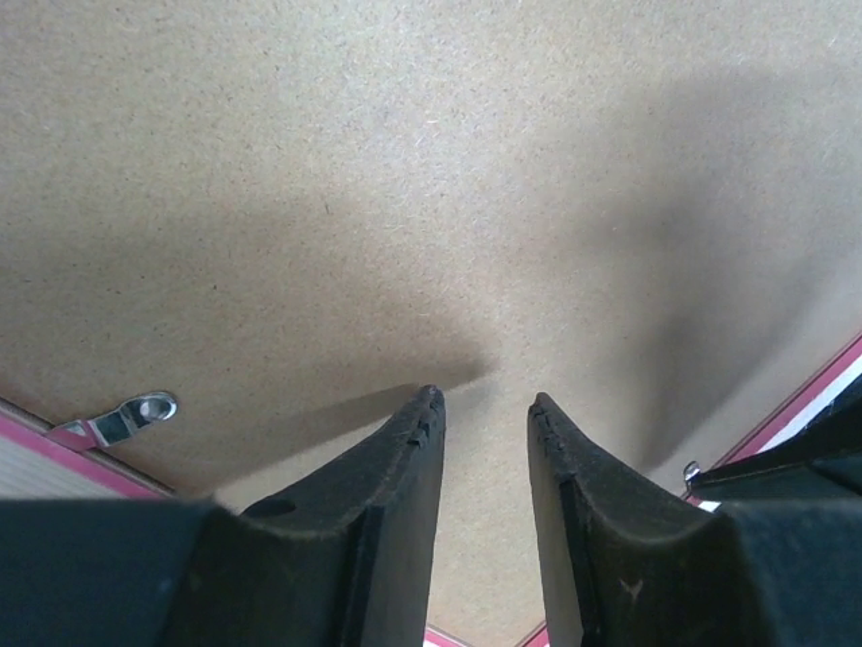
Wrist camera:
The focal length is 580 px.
Query: Left or right: where is the metal clip at pixel 101,432 relative to the jaws?
1) right
2) left
Result: 2
Query: Give me the depth of the metal clip at pixel 101,432.
1) 0.115 m
2) 0.069 m
Result: 1
